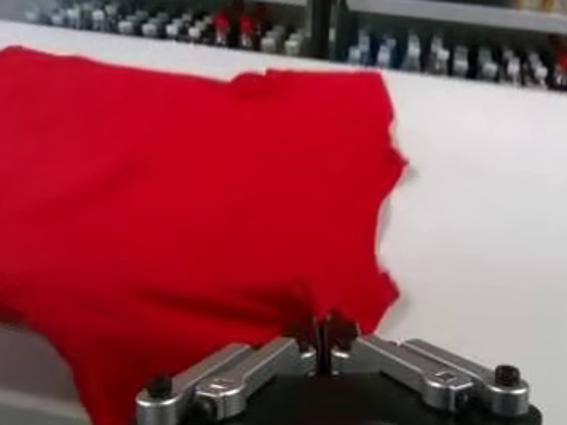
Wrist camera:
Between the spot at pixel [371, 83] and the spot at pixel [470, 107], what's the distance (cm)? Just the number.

12.6

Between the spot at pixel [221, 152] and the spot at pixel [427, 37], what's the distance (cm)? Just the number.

132.6

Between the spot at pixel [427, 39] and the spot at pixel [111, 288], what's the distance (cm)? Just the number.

152.4

